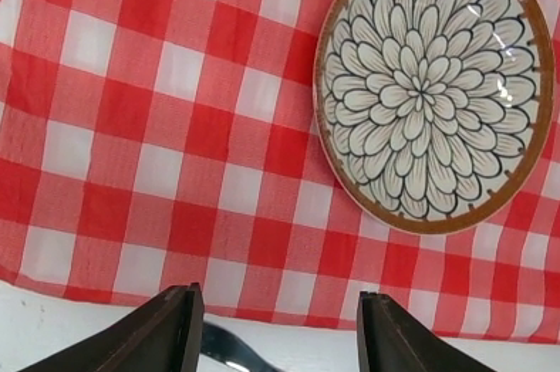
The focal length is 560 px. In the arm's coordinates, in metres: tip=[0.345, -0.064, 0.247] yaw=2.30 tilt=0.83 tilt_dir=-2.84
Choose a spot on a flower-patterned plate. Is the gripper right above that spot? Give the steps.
Flower-patterned plate: at (435, 63)
Where the gripper would land: (144, 217)
Offset right in the picture ≈ 0.213 m
Offset up in the picture ≈ 0.108 m
Picture right, in the arm's axes = (cos(yaw), sin(yaw)) = (cos(2.30), sin(2.30)) = (-0.666, 0.746)
Picture up, in the arm's axes = (-sin(yaw), cos(yaw)) = (-0.746, -0.666)
Move = offset right × picture right + offset up × picture up = 0.213 × (-0.666, 0.746) + 0.108 × (-0.746, -0.666) = (-0.222, 0.087) m
New position = tip + move = (0.345, -0.064) + (-0.222, 0.087) = (0.123, 0.023) m
Length of the move = √((-0.222)² + 0.087²) = 0.238 m
Lined up (within 0.02 m)? 0.238 ≥ 0.02, so no
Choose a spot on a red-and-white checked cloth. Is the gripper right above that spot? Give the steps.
Red-and-white checked cloth: at (145, 155)
Where the gripper would land: (144, 217)
Offset right in the picture ≈ 0.003 m
Offset up in the picture ≈ 0.039 m
Picture right, in the arm's axes = (cos(yaw), sin(yaw)) = (cos(2.30), sin(2.30)) = (-0.666, 0.746)
Picture up, in the arm's axes = (-sin(yaw), cos(yaw)) = (-0.746, -0.666)
Move = offset right × picture right + offset up × picture up = 0.003 × (-0.666, 0.746) + 0.039 × (-0.746, -0.666) = (-0.031, -0.024) m
New position = tip + move = (0.345, -0.064) + (-0.031, -0.024) = (0.314, -0.088) m
Length of the move = √((-0.031)² + (-0.024)²) = 0.039 m
Lined up (within 0.02 m)? 0.039 ≥ 0.02, so no
